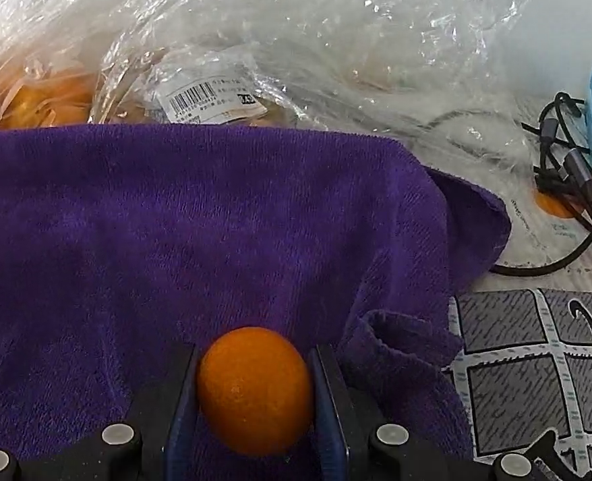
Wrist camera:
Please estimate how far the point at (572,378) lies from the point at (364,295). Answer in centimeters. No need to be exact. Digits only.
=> 9
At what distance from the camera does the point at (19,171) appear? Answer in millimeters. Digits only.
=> 185
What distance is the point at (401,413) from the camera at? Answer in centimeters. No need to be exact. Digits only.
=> 10
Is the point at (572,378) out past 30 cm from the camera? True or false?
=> false
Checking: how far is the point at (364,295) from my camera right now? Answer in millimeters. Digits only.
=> 141
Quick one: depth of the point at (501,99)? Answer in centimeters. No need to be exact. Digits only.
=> 24
